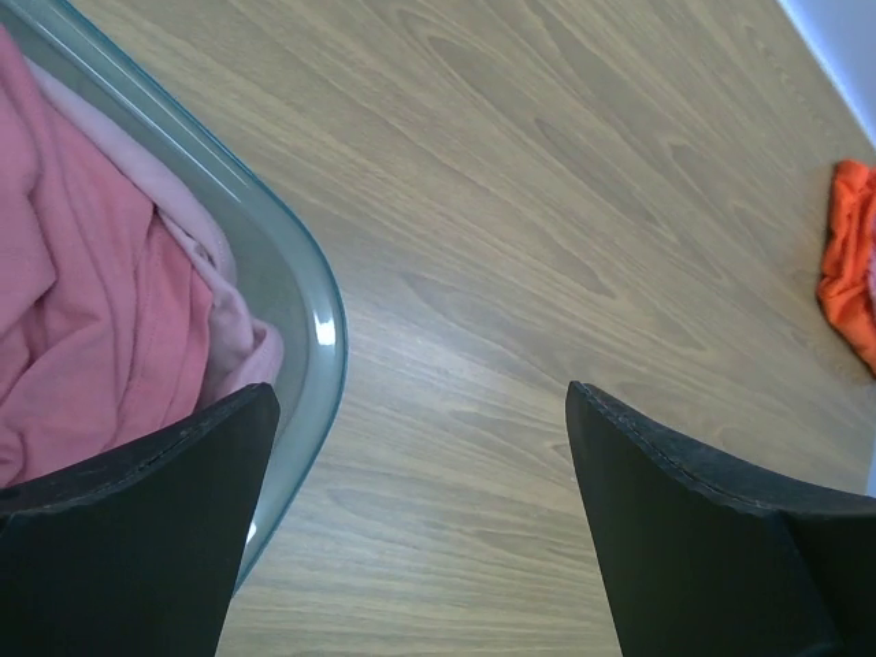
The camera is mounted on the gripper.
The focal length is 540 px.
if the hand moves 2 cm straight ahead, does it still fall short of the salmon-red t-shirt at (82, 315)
yes
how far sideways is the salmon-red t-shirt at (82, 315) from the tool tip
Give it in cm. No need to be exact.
Roughly 12 cm left.
